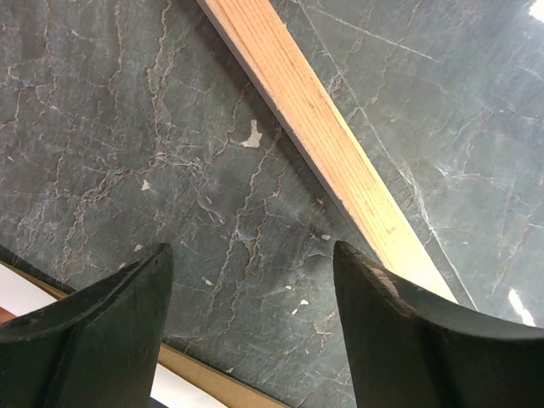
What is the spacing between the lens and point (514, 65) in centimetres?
14.9

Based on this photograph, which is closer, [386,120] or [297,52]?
[297,52]

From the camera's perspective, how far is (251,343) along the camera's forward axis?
166mm

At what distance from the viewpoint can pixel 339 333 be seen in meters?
0.170

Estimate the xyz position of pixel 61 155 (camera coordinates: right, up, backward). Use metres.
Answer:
(-0.081, 0.018, -0.136)

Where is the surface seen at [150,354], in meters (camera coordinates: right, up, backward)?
(-0.038, -0.047, -0.112)

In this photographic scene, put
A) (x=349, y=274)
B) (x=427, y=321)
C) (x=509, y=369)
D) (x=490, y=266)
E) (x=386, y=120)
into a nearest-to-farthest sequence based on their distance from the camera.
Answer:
1. (x=509, y=369)
2. (x=427, y=321)
3. (x=349, y=274)
4. (x=386, y=120)
5. (x=490, y=266)

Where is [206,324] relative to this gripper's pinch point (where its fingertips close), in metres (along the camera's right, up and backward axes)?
(-0.021, -0.034, -0.012)

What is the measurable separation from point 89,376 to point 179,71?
0.105 metres

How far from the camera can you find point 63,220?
0.466 feet

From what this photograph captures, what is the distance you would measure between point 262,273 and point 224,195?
3.8 centimetres

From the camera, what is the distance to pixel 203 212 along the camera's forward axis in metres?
0.148

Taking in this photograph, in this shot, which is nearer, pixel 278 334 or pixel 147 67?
pixel 147 67

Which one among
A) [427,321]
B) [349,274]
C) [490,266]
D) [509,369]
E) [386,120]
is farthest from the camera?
[490,266]

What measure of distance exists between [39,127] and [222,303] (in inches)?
3.97

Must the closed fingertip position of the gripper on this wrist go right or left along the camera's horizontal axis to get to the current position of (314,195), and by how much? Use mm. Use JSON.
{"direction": "right", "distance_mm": 26}

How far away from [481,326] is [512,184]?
0.117 meters

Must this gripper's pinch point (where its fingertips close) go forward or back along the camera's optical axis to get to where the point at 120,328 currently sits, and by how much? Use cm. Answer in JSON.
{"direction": "back", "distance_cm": 6.1}

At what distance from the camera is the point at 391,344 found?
86 millimetres

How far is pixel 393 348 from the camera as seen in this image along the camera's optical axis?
0.279ft

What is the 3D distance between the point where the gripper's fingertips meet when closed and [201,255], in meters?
0.022

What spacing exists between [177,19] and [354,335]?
0.407ft

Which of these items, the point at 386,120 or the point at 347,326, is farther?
the point at 386,120

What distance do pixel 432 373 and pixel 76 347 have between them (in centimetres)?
6.5

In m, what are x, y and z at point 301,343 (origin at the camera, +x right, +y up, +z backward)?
(0.013, -0.064, -0.169)

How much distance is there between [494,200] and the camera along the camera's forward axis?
16.2 cm

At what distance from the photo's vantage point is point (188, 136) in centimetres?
14.0
